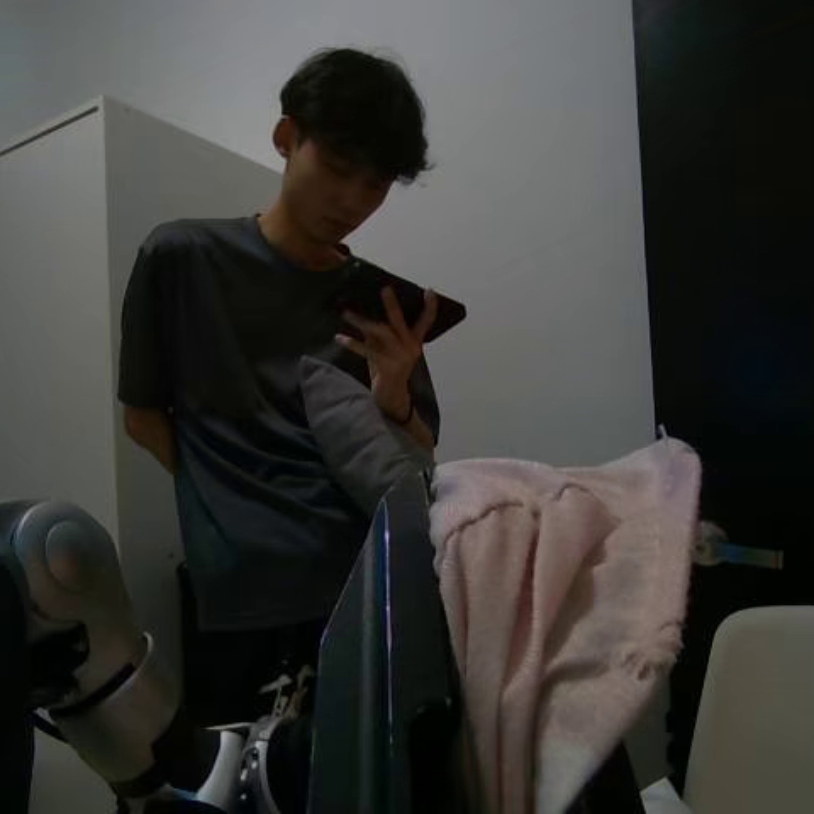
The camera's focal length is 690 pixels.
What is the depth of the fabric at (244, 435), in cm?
95.9
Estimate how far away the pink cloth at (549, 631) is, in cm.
7.2
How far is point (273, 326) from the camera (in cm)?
94.8
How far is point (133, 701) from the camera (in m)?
0.352
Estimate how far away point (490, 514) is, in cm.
8.4
